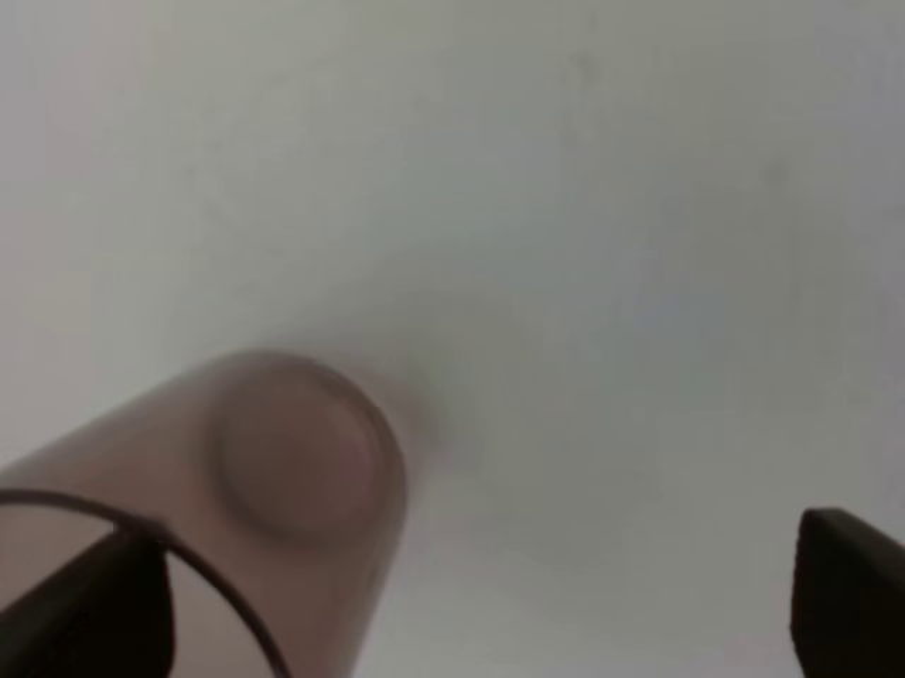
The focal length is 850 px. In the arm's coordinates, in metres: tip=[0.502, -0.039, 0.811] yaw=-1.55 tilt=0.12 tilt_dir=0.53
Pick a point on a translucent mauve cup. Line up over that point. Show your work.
Translucent mauve cup: at (290, 507)
Spot straight below the gripper: (489, 378)
Offset right in the picture ≈ -0.047 m
Offset up in the picture ≈ -0.030 m
Picture right, in the arm's axes = (cos(yaw), sin(yaw)) = (cos(-1.55), sin(-1.55)) = (0.021, -1.000)
Picture up, in the arm's axes = (-sin(yaw), cos(yaw)) = (1.000, 0.021)
Move = offset right × picture right + offset up × picture up = -0.047 × (0.021, -1.000) + (-0.030) × (1.000, 0.021) = (-0.031, 0.046) m
New position = tip + move = (0.502, -0.039) + (-0.031, 0.046) = (0.471, 0.007) m
Length of the move = √((-0.031)² + 0.046²) = 0.055 m
Lined up to begin with (within 0.02 m)? 0.055 ≥ 0.02, so no
